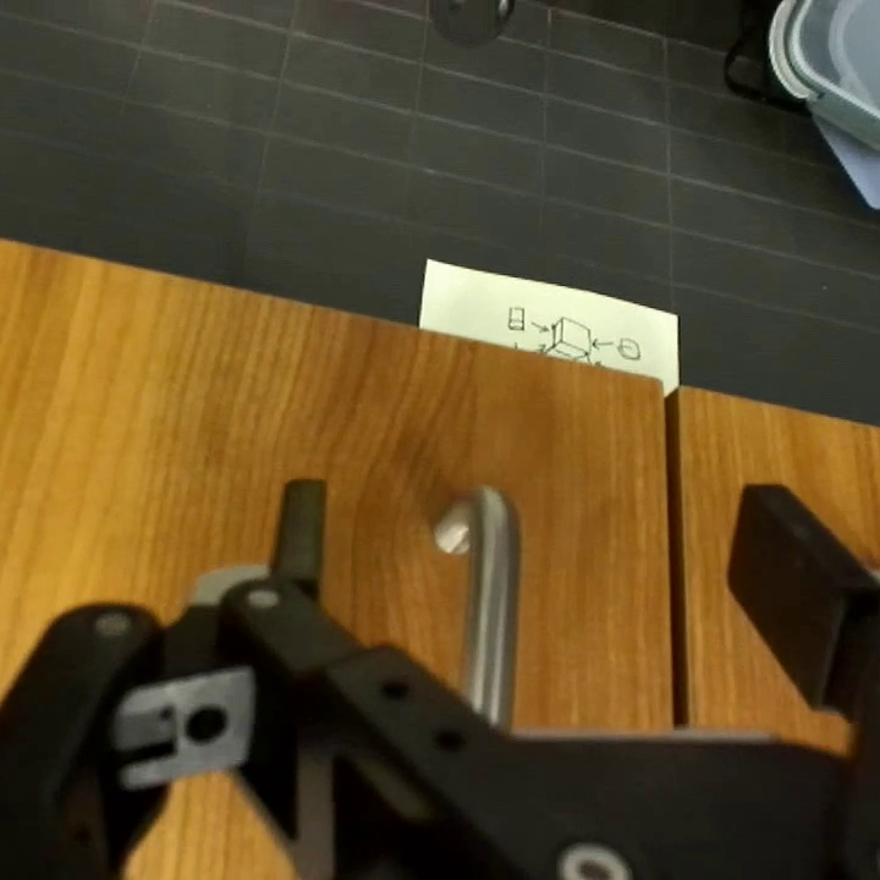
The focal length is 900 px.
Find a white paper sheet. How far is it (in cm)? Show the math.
Position in the image: (573, 325)
Opposite edges: (424, 286), (677, 356)
Span in pixels = sqrt((677 - 424)**2 + (356 - 286)**2) = 263 px
Real span ~ 18.4 cm
Distance from the camera = focal length * real span / span in pixels = 900 * 18.4 / 263 = 63.0 cm
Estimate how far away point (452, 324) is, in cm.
59.4
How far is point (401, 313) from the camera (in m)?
0.595
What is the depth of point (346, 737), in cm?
8.9
